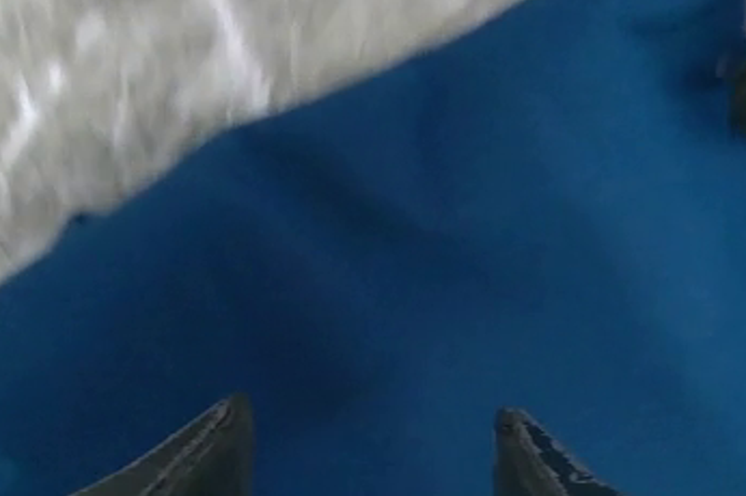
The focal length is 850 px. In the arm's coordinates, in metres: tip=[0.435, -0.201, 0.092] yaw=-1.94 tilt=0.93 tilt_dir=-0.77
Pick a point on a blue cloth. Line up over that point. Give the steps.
Blue cloth: pixel (529, 221)
Where the gripper would land: (258, 382)
Offset right in the picture ≈ 0.076 m
Offset up in the picture ≈ 0.042 m
Picture right, in the arm's axes = (cos(yaw), sin(yaw)) = (cos(-1.94), sin(-1.94)) = (-0.361, -0.933)
Picture up, in the arm's axes = (-sin(yaw), cos(yaw)) = (0.933, -0.361)
Move = offset right × picture right + offset up × picture up = 0.076 × (-0.361, -0.933) + 0.042 × (0.933, -0.361) = (0.012, -0.086) m
Goal = tip + move = (0.435, -0.201) + (0.012, -0.086) = (0.447, -0.287) m
Length of the move = √(0.012² + (-0.086)²) = 0.087 m
Lined up before moving (within 0.02 m)? 0.087 ≥ 0.02, so no
